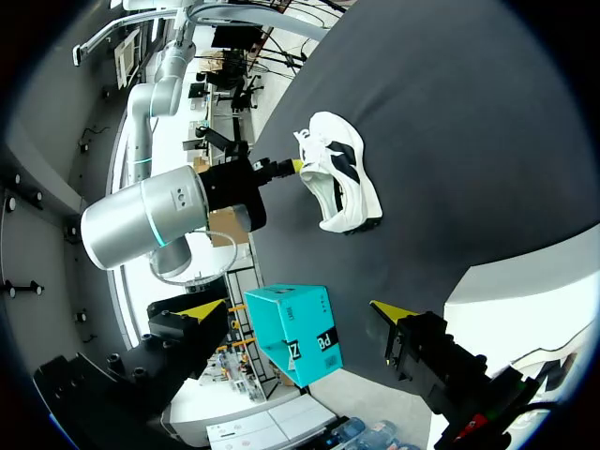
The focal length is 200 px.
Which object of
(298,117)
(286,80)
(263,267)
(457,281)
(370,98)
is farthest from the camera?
(286,80)

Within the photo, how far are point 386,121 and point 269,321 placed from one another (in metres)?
0.869

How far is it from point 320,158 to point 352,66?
0.879 feet

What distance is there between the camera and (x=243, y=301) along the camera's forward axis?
3.190 m

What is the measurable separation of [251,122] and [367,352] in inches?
147.86

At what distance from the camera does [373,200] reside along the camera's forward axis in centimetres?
36.2

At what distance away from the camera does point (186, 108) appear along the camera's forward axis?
3.299 metres

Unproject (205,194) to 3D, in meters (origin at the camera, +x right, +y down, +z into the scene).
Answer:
(-0.124, -0.047, 0.243)

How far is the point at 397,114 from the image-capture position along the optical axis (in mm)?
287

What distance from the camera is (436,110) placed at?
21.9cm

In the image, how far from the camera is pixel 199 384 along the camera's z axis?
2360mm

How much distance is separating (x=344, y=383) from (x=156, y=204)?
2.493 meters

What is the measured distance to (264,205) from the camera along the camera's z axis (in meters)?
0.885

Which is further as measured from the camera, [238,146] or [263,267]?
[238,146]

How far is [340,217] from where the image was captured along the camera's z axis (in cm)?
34.1

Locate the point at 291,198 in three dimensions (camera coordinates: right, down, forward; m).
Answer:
(-0.024, -0.107, 0.671)

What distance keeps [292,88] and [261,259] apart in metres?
0.815

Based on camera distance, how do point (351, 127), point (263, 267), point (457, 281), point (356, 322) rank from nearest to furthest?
point (457, 281) → point (351, 127) → point (356, 322) → point (263, 267)

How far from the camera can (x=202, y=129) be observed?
2.194m

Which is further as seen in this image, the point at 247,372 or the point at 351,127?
the point at 247,372

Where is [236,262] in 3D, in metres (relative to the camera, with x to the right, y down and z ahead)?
(-1.048, 0.569, 3.248)

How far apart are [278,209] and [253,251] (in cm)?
264.7

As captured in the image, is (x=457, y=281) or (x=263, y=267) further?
(x=263, y=267)
